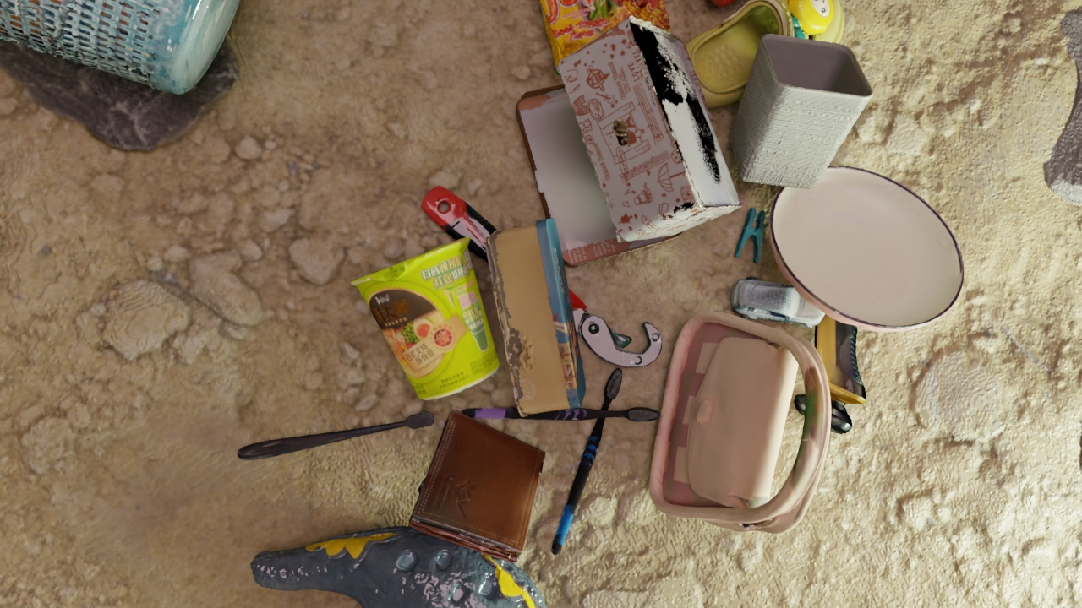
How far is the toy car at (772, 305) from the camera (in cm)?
76.5
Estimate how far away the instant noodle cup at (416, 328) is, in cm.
69.4
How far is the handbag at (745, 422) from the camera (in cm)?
65.6
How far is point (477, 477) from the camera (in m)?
0.676
